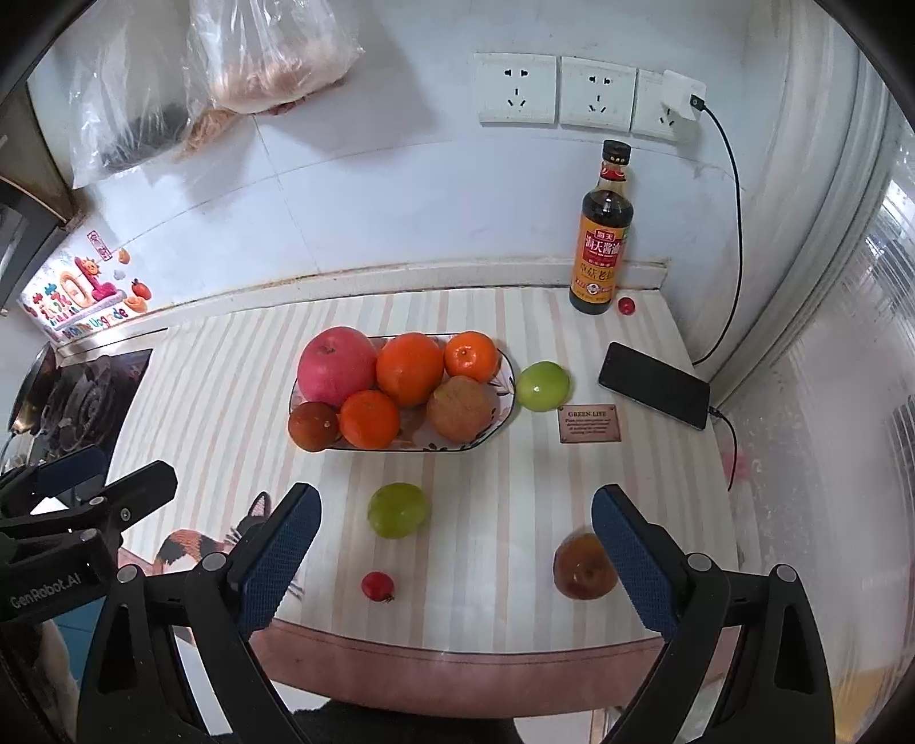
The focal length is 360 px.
### Name the side of the green fruit at (398,510) where the soy sauce bottle at (602,235) is, right or left.
(1) left
(2) right
(2)

### After a horizontal flip of the image, would the phone sit on the left side of the red apple at (336,364)?
(1) yes
(2) no
(1)

### Turning the picture a quarter turn counterclockwise, is the small red fruit at (378,585) then below or above the soy sauce bottle at (602,235)?
(1) below
(2) above
(1)

### Would the phone lead if the phone and the brown-red fruit at (582,568) got reeled in toward the camera together?
(1) yes
(2) no
(2)

### Suppose the picture is reflected across a vertical line. Would the green apple at (542,385) then sit to the right or left of the red apple at (336,364)?
(1) right
(2) left
(2)

### Does a leftward nudge carry the tiny red fruit at (627,305) toward the centre or away from the centre of the image?
(1) away from the centre
(2) toward the centre
(2)

